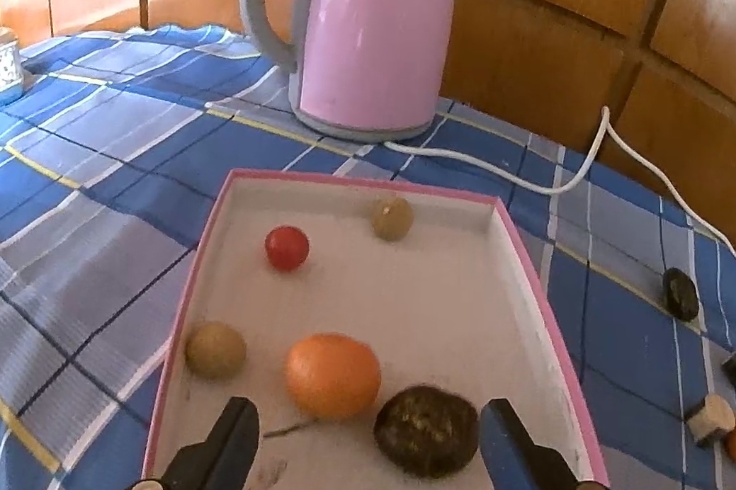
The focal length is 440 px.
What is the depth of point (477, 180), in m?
0.363
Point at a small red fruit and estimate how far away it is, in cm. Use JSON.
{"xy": [287, 248], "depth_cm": 24.7}
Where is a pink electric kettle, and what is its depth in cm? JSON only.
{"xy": [370, 15], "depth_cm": 30.3}
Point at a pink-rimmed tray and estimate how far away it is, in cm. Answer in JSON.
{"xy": [533, 292], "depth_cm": 24.1}
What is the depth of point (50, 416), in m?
0.166
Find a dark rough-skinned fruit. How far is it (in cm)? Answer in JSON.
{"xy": [426, 430], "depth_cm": 17.3}
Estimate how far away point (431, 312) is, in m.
0.251
